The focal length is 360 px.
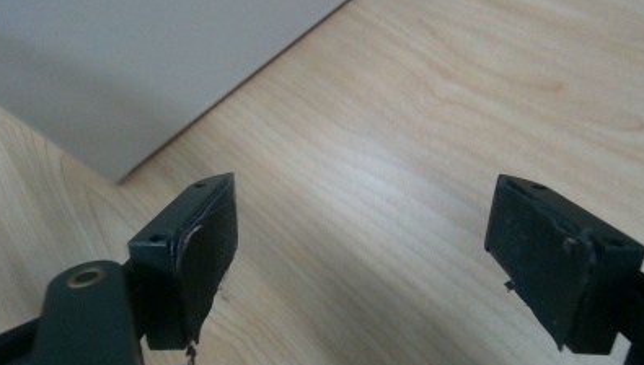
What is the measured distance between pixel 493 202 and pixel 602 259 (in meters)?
0.03

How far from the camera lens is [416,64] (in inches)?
8.61

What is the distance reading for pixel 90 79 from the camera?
16.4 cm

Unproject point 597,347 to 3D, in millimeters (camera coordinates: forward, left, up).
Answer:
(66, -52, -31)

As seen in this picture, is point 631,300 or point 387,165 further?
point 387,165

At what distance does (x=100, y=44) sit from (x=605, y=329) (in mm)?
200

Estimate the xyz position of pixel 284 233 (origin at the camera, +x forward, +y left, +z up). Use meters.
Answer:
(0.178, 0.019, -0.026)

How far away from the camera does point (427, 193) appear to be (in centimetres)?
17.7

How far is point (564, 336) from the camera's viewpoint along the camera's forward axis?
0.219 ft

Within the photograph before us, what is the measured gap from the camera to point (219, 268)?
8.1 centimetres

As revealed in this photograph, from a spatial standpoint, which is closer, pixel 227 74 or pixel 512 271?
pixel 512 271

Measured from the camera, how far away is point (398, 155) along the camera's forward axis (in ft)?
0.62

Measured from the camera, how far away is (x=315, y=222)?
7.04 inches

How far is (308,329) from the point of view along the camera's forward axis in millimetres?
155

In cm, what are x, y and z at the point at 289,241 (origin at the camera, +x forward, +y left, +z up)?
(17.6, 1.6, -2.9)

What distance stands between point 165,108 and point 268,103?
59mm

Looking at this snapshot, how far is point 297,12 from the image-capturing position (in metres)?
0.23

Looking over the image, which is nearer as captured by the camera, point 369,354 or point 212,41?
point 369,354

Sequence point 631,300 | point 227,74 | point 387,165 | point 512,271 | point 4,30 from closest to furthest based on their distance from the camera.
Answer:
point 631,300, point 512,271, point 4,30, point 387,165, point 227,74

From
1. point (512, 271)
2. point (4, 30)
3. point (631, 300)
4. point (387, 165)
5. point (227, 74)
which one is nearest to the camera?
point (631, 300)

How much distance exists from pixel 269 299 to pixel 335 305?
0.03 meters

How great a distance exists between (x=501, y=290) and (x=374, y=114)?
11.2 cm

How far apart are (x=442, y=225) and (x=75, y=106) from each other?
0.598 ft
